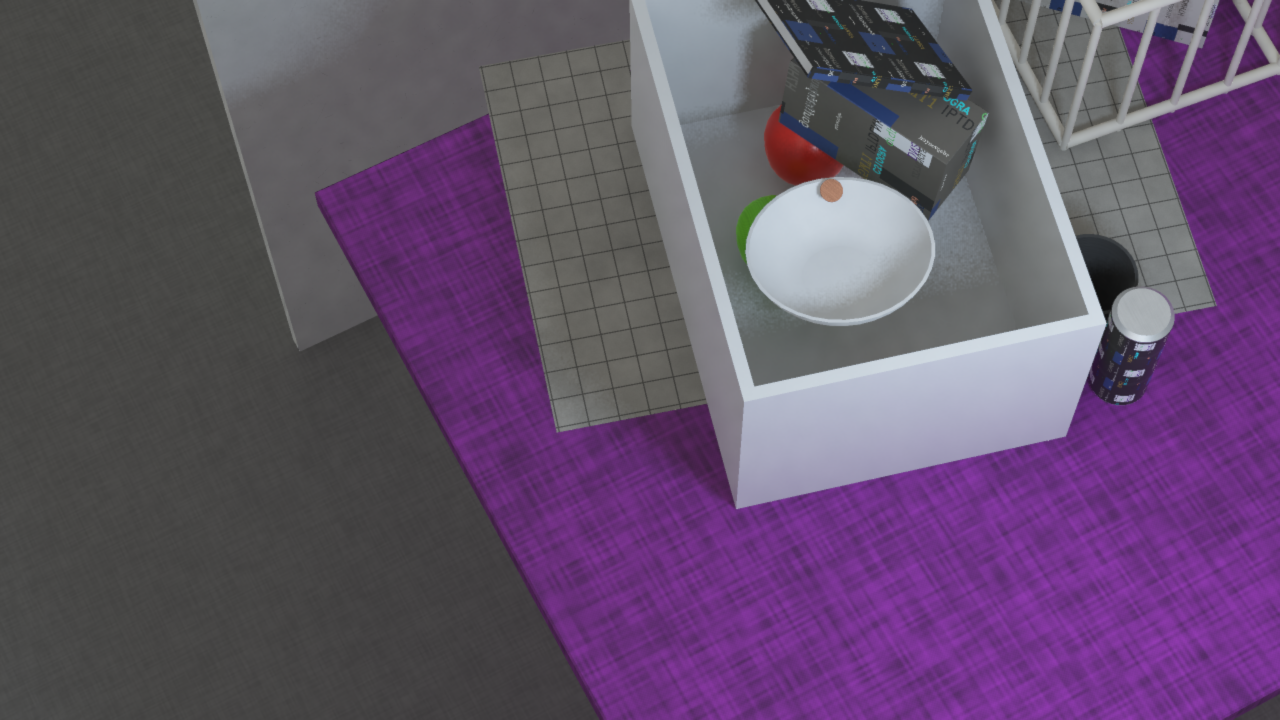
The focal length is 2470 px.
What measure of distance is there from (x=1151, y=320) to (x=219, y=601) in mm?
1310

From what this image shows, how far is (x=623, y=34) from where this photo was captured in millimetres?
2844

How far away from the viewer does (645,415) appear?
7.200 ft

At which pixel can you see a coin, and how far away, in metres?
(831, 190), 2.127 metres

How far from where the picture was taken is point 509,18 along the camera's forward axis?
106.22 inches

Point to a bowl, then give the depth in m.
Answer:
[840, 252], 2.128 m

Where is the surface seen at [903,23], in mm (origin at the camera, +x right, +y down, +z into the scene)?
(230, -294, 2158)

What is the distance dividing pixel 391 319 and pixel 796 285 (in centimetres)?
38.2

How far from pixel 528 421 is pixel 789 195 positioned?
307 millimetres

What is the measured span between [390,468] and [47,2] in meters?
0.84

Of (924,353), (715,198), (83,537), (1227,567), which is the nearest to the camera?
(924,353)

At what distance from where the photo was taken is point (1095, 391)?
2193 mm

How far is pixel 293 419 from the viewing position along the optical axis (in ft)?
10.01

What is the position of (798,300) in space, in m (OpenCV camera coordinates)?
(0.134, -0.050, 2.097)

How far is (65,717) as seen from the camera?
9.460ft

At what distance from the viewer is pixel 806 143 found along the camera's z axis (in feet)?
7.30

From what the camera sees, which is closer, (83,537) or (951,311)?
(951,311)

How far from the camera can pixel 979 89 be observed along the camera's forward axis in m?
2.18

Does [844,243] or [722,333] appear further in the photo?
[844,243]
